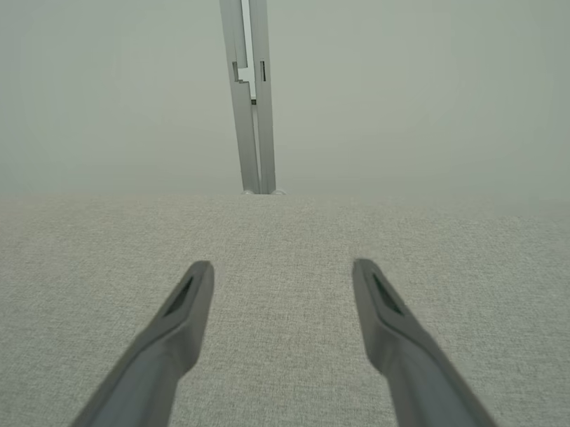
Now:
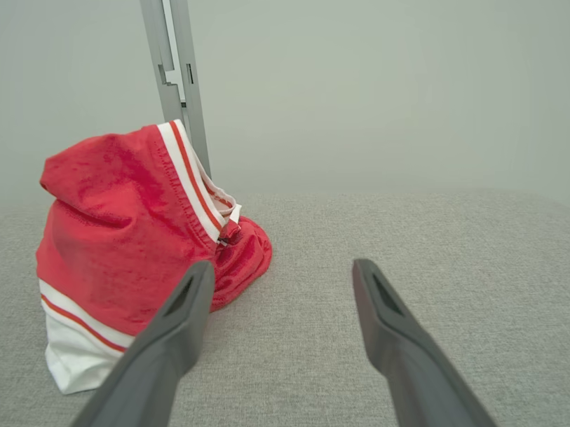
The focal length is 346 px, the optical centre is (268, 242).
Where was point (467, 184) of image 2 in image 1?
[554, 196]
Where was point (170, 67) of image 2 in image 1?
[244, 64]
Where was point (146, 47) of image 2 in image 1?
[221, 45]
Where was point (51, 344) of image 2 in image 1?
hidden
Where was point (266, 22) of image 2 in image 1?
[346, 18]
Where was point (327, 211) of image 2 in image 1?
[412, 220]
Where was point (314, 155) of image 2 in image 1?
[385, 157]
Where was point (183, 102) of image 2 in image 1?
[253, 99]
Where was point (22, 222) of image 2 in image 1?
[102, 215]
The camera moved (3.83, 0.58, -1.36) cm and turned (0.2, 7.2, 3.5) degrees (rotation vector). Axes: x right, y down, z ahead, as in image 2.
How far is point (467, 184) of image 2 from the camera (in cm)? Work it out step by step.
In image 1: (554, 196)
Lens distortion: too large to triangulate
Depth: about 76.1 cm
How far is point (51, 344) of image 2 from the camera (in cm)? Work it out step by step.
In image 1: hidden, so can't triangulate
Depth: about 22.0 cm
